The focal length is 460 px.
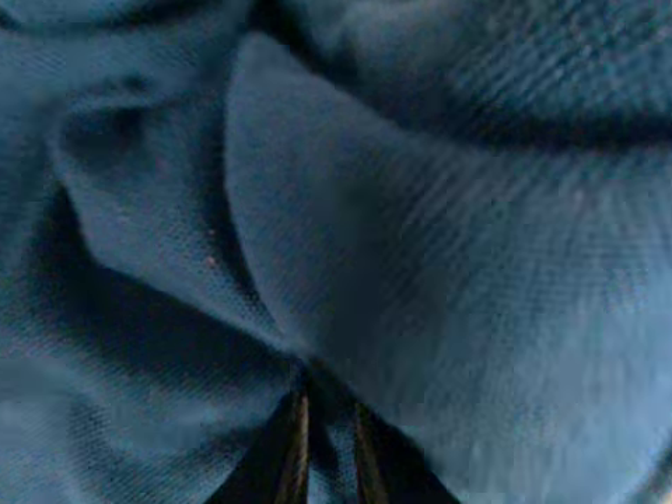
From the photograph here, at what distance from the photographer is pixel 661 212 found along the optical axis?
0.190 feet

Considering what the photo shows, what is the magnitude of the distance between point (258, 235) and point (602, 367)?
0.206 ft

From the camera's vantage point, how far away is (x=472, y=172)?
63 mm

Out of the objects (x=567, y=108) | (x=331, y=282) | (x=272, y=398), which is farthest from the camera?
(x=272, y=398)

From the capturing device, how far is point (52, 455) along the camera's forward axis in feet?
0.402

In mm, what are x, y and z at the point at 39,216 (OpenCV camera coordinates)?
(-76, -9, 116)

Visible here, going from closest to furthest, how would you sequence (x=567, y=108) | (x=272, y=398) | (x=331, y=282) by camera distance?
(x=567, y=108) < (x=331, y=282) < (x=272, y=398)

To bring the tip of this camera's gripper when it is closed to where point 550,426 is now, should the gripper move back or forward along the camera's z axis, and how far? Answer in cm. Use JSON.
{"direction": "back", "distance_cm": 2.4}

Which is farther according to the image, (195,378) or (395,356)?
(195,378)

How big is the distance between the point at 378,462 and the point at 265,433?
2.0cm

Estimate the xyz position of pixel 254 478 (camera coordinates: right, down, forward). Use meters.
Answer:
(-0.011, 0.030, 0.060)

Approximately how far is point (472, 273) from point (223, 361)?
6.7cm

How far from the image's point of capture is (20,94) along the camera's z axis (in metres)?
0.108

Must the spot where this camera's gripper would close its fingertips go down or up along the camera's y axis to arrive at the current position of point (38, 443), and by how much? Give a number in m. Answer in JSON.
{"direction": "down", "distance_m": 0.018}

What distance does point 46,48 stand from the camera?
0.325 feet

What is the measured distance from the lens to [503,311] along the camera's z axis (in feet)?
0.213

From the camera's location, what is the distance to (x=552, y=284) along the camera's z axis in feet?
0.205

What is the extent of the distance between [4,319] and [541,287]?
126 mm

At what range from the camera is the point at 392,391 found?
0.248 ft

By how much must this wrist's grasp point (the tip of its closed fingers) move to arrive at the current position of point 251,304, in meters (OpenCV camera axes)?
(-0.018, -0.023, 0.004)

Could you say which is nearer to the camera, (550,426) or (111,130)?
(550,426)

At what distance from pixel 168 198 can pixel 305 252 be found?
39 mm

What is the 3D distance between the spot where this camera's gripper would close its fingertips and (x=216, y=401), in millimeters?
29

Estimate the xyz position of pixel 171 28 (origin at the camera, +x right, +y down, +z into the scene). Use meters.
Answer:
(-0.034, -0.046, 0.093)

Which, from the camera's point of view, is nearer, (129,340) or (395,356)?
(395,356)

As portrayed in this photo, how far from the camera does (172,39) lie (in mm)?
95

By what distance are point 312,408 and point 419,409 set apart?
0.029 meters
